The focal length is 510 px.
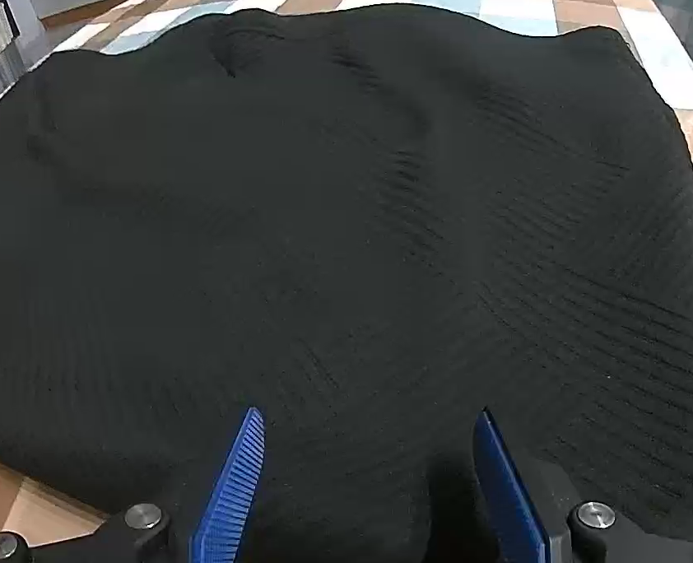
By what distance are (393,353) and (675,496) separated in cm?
10.2

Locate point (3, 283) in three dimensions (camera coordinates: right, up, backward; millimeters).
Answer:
(-177, 0, -217)

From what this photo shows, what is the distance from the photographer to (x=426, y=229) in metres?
0.204

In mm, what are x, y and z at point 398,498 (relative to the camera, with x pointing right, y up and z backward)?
(14, -61, -132)

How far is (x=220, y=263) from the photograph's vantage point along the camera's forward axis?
0.205 metres

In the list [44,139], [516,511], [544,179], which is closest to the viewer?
[516,511]

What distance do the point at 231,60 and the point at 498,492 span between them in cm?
34.1

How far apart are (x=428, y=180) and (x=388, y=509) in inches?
5.74

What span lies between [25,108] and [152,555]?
1.351ft

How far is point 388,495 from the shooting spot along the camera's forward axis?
0.133m

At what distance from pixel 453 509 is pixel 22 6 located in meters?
3.674

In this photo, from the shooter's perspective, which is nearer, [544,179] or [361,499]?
[361,499]

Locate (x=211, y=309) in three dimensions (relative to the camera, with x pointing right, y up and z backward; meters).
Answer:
(-0.052, -0.011, -0.189)

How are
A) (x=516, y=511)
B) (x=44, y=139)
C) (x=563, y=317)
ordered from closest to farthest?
(x=516, y=511)
(x=563, y=317)
(x=44, y=139)

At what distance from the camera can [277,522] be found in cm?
13.1

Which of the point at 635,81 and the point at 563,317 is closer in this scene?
the point at 563,317

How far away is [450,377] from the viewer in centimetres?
15.8

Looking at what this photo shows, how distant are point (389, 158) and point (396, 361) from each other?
0.370ft

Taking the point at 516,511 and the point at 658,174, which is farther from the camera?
the point at 658,174

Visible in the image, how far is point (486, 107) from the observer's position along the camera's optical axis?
25.6 cm

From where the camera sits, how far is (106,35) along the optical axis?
0.487 metres

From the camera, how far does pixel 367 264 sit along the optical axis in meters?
0.195

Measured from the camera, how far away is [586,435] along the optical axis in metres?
0.135
